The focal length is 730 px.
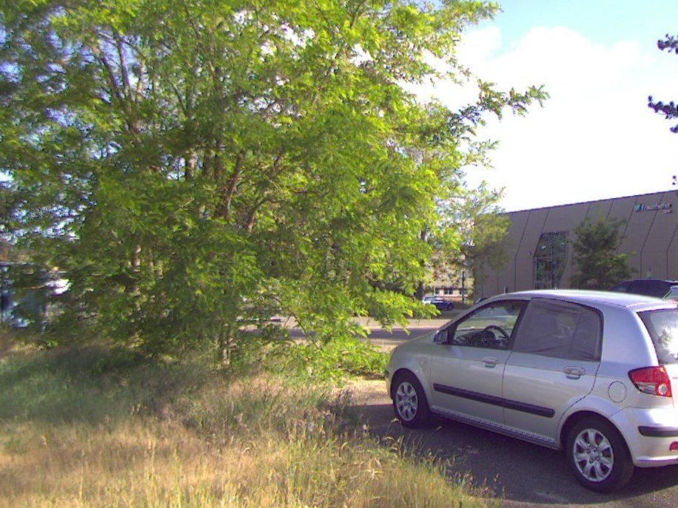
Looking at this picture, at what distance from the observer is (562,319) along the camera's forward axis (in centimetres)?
592

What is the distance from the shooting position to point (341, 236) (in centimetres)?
821

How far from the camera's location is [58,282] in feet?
35.8

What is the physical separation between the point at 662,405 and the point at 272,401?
13.4 feet

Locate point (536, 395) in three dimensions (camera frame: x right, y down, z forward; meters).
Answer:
(1.65, 1.13, 5.89)

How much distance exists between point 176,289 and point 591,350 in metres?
4.06

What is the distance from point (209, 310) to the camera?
7463mm

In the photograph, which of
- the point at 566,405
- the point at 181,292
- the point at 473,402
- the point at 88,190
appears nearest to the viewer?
the point at 566,405

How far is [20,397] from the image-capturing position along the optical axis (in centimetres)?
810

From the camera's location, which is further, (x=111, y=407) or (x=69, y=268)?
(x=69, y=268)

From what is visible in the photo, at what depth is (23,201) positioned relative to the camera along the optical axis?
13.5 metres

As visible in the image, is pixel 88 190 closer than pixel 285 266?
Yes

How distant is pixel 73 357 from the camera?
976cm

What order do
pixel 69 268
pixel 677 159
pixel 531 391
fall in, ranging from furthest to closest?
pixel 677 159, pixel 69 268, pixel 531 391

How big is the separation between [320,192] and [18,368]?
446 centimetres

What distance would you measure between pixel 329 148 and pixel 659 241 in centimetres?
6026

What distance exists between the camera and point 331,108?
7.12 m

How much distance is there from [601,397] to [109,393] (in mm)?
5339

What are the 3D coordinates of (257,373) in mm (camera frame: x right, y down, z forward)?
(-954, 1369, 8698)

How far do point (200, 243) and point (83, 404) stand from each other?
6.62 feet

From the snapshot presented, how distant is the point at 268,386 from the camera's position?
26.9 feet

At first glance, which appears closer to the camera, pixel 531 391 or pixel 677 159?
pixel 531 391

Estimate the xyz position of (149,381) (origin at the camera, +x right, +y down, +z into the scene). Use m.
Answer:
(-2.18, 1.43, 8.62)
